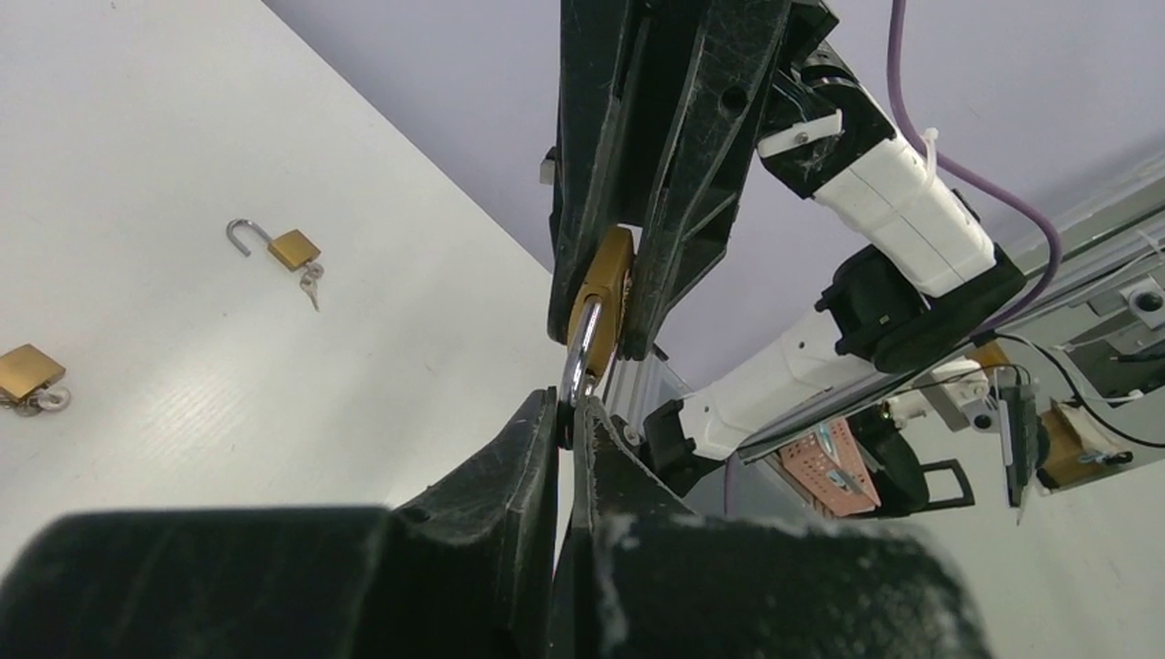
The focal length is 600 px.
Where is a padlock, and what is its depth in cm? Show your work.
Position in the image: (30, 371)
Edge pixels: (15, 349), (37, 389)
Size in pixels = √((37 - 15)² + (389 - 349)²) = 46 px
Real size ≈ 2.9 cm
Depth = focal length · real size / size in pixels = 600 · 2.9 / 46 = 37.8 cm
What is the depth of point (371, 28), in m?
0.763
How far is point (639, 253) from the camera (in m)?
0.170
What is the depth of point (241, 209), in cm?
54.5
